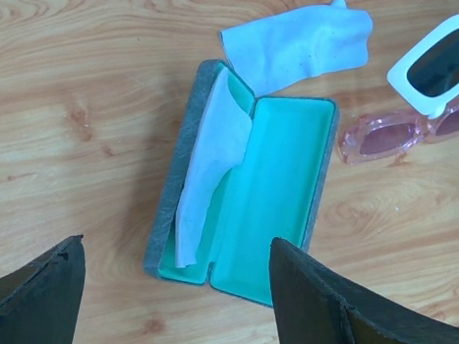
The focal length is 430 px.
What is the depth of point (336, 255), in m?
0.367
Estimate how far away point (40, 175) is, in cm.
32.5
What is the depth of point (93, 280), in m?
0.328
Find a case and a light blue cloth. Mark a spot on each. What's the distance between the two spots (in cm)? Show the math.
Case: pixel (265, 197), depth ≈ 32.9 cm
Light blue cloth: pixel (303, 43), depth ≈ 35.7 cm
Gap in the image plane ≈ 13.5 cm
Depth gap = 35.7 - 32.9 = 2.8 cm
Straight-line distance = sqrt(gap in the image plane^2 + depth gap^2) = sqrt(13.5^2 + 2.8^2) = 13.8 cm
